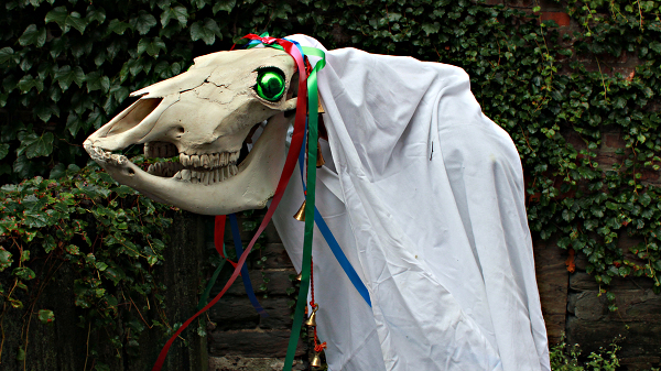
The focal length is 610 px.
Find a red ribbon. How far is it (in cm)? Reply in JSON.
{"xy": [220, 237], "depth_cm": 158.4}
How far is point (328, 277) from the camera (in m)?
1.51
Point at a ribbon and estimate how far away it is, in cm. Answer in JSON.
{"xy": [245, 266], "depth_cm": 164.4}
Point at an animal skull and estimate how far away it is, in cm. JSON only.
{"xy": [205, 133], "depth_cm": 121.8}
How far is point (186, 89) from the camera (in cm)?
125.5
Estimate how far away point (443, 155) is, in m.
1.38
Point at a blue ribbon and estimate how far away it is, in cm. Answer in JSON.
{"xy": [332, 238], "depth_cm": 143.7}
